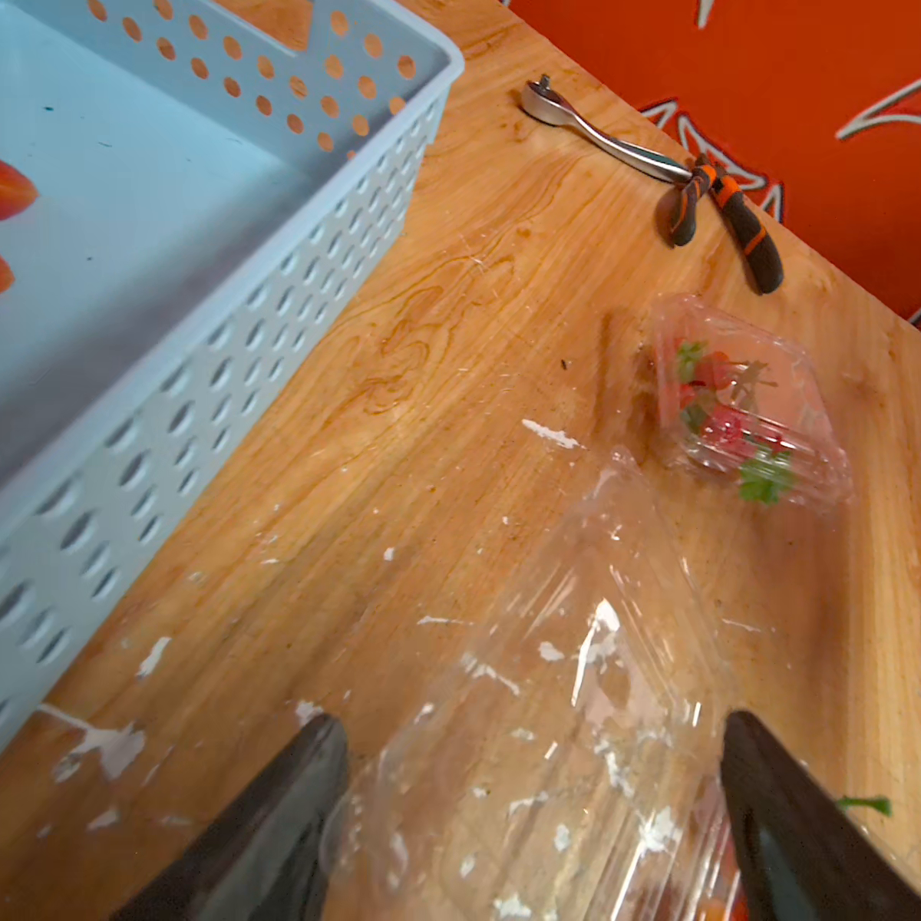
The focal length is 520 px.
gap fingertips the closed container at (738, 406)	18.0 cm
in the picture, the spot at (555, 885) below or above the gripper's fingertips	below
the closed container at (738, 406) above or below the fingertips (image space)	above
